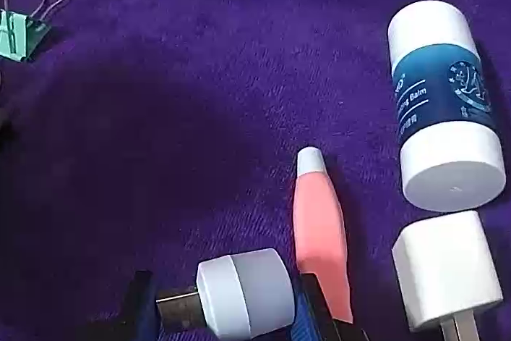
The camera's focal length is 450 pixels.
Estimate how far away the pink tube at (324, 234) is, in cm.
14.4
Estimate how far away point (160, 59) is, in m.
0.203
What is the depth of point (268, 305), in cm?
10.6
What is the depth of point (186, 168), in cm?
17.0
